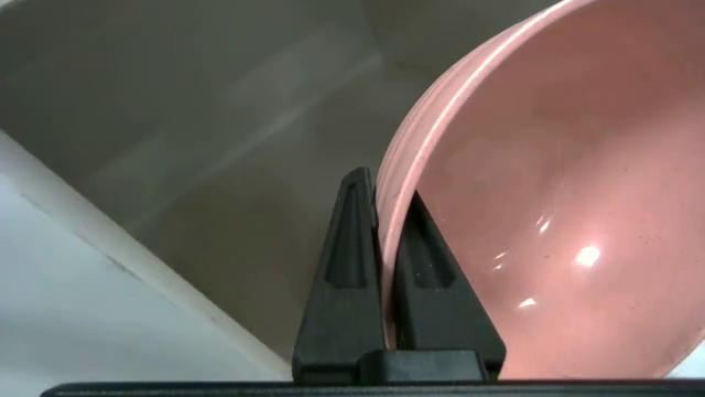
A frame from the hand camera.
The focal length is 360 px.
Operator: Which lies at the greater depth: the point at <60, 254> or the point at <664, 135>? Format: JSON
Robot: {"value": "point at <664, 135>"}
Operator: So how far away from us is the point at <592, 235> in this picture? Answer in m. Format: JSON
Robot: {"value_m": 0.155}
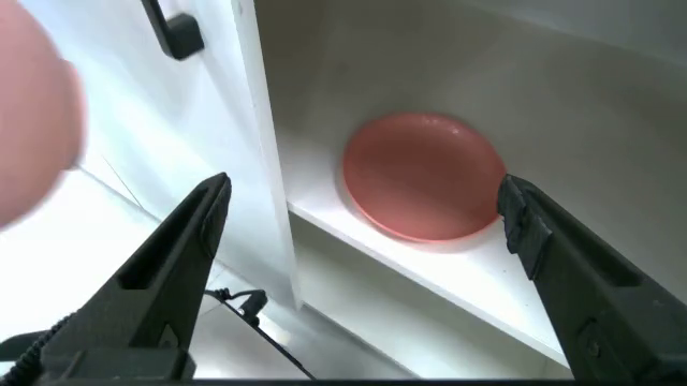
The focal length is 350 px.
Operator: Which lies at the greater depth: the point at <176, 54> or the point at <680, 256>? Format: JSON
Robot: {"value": "point at <680, 256>"}
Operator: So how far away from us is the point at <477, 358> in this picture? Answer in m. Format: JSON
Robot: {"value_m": 0.482}
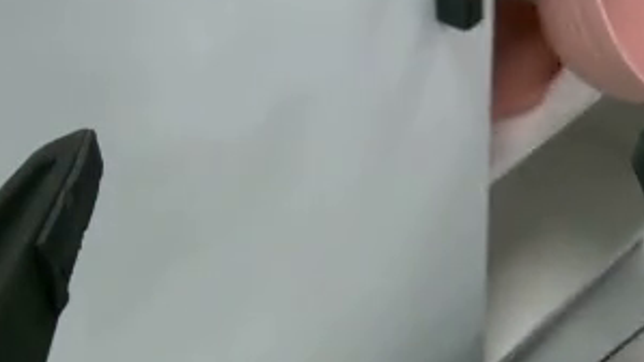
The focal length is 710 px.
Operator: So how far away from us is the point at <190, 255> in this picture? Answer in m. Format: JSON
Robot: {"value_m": 0.303}
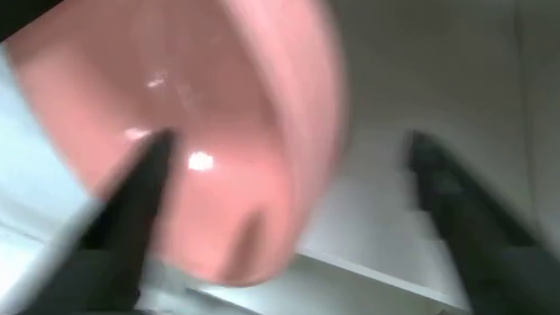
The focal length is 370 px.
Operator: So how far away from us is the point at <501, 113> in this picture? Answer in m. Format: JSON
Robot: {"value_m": 0.345}
